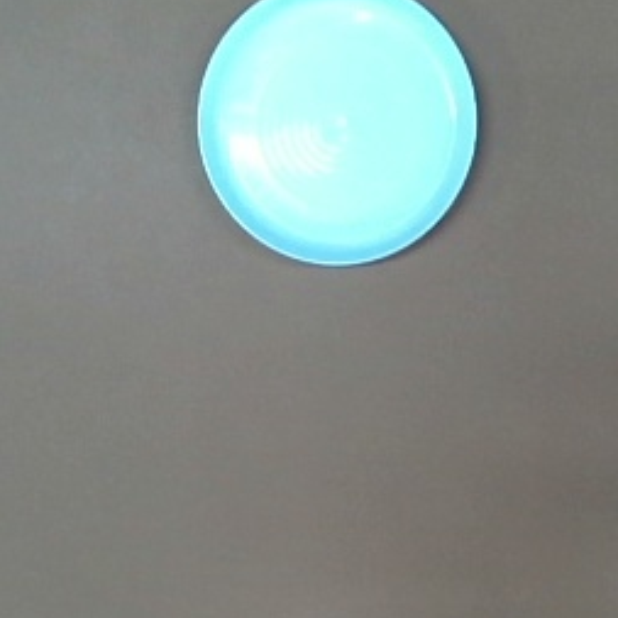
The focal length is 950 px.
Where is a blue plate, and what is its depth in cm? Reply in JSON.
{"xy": [340, 108], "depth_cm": 63.2}
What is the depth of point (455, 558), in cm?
69.3
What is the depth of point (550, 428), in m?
0.673
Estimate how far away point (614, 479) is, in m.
0.678
